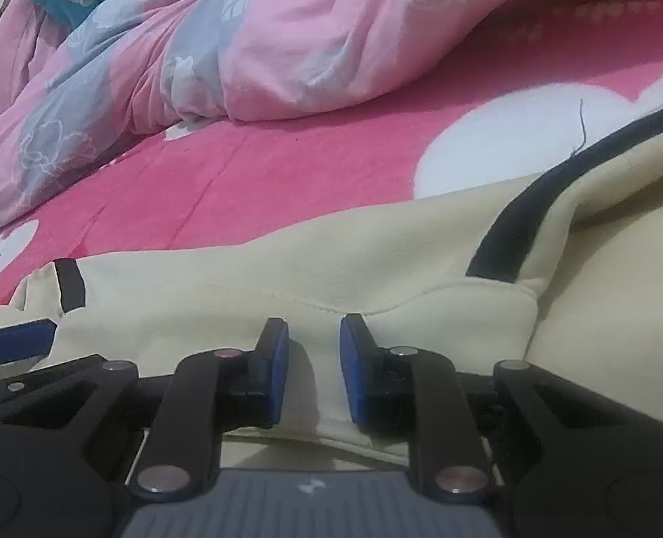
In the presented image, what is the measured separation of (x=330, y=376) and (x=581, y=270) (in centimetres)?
6.9

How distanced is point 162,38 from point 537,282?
0.492 metres

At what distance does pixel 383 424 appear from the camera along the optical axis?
0.093m

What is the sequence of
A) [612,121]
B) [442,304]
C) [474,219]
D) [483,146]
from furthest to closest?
[483,146]
[612,121]
[474,219]
[442,304]

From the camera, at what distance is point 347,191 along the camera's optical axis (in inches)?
9.30

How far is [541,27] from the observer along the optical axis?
250 mm

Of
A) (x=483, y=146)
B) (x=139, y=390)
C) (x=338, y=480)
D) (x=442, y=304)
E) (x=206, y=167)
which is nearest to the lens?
(x=338, y=480)

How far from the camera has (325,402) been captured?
4.69 inches

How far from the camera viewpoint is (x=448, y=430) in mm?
71

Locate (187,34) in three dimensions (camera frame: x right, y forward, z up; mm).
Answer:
(-136, 428, 220)

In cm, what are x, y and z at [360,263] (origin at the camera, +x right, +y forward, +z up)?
(0.9, 15.3, 0.2)

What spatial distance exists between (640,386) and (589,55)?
0.192m

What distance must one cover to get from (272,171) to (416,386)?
0.727ft

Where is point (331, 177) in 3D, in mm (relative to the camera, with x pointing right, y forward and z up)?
(0, 250, 46)

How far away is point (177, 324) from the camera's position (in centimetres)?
15.8

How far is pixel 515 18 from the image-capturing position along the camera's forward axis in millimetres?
266

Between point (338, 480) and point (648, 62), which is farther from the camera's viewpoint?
point (648, 62)

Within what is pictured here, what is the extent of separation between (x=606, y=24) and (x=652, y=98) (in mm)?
82

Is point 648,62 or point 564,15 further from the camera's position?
point 564,15

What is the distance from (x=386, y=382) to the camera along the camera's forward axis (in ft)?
0.308

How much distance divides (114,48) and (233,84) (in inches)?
9.81

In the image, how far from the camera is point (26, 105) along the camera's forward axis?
1.739ft

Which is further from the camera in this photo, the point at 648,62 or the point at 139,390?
the point at 648,62
